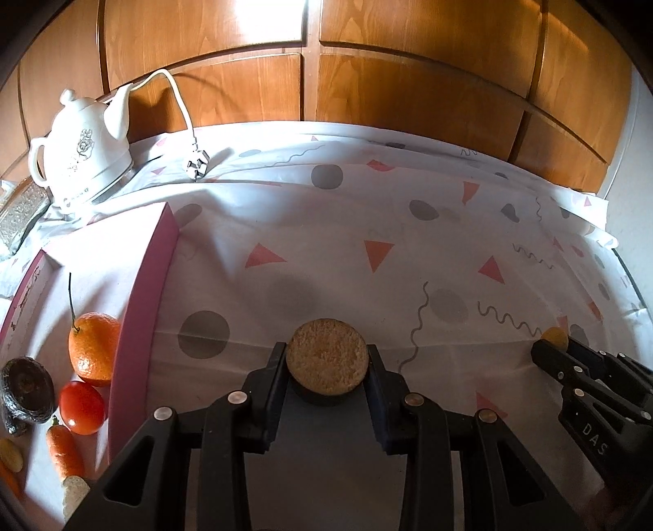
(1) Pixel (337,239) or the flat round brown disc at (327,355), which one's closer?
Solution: flat round brown disc at (327,355)
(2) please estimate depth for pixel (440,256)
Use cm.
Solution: 18.5
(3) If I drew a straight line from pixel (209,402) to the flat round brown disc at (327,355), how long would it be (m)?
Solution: 0.062
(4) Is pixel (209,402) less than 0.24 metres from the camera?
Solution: Yes
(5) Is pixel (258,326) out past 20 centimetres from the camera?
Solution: No
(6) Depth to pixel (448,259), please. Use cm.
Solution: 18.4
